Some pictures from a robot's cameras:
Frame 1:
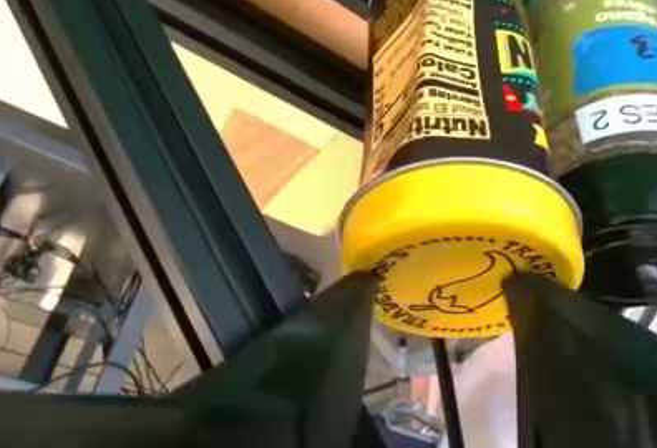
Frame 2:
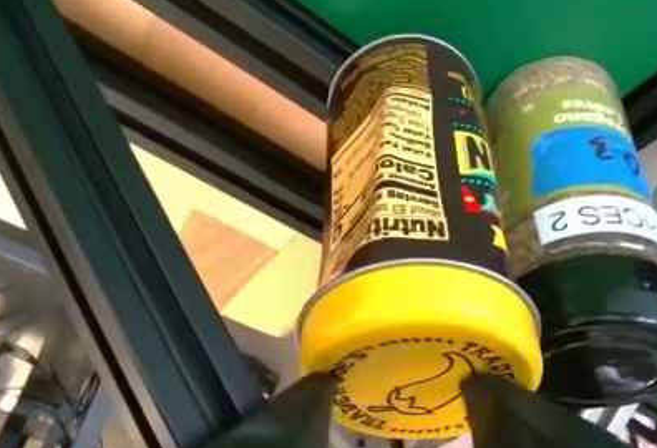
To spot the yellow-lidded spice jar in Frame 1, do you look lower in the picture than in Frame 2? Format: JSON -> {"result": "no"}
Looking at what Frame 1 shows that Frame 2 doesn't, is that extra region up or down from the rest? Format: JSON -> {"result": "down"}
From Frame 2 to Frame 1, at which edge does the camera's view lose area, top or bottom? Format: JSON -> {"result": "top"}
